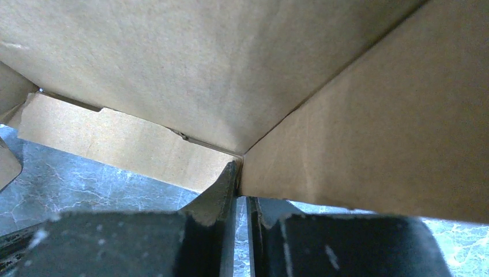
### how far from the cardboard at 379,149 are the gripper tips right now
107 mm

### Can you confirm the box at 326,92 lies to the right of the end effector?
Yes

